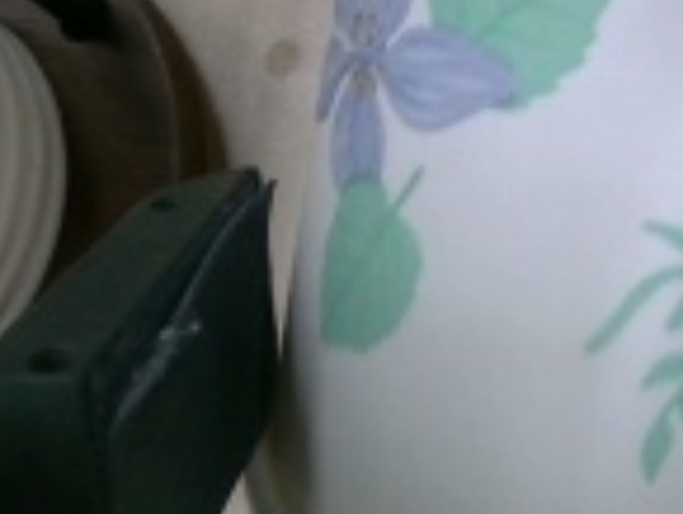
### Is the camera more than 0.1 metres away from the point at x=299, y=478? (yes/no)
no

### the depth at the point at x=638, y=294 (m)?
0.058

### Depth to the point at x=468, y=299, please. Measure in m.
0.062

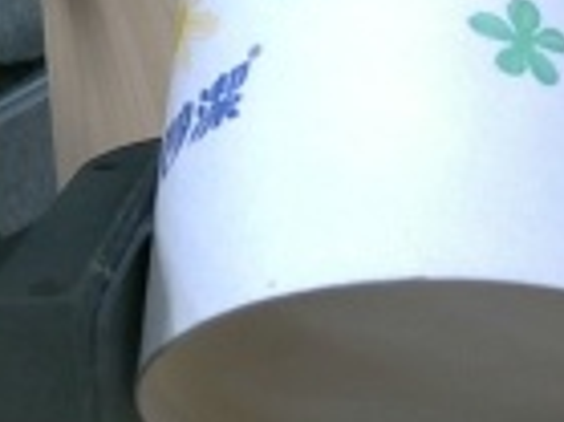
### Is the camera more than 0.03 metres away from the point at x=168, y=204? (yes/no)
yes

### the depth at the point at x=204, y=233 (m)?
0.064

### Depth to the point at x=221, y=34, please. Measure in m.
0.072

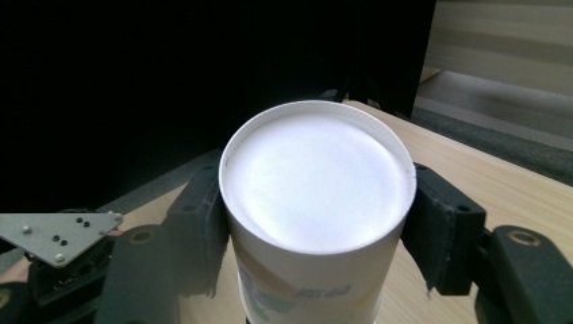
### Is the camera more than 2 metres away from the point at x=557, y=159? (yes/no)
no

### the depth at the point at x=247, y=220 (m)?
0.074

### Depth to the point at x=37, y=235, please. Measure in m.
0.225

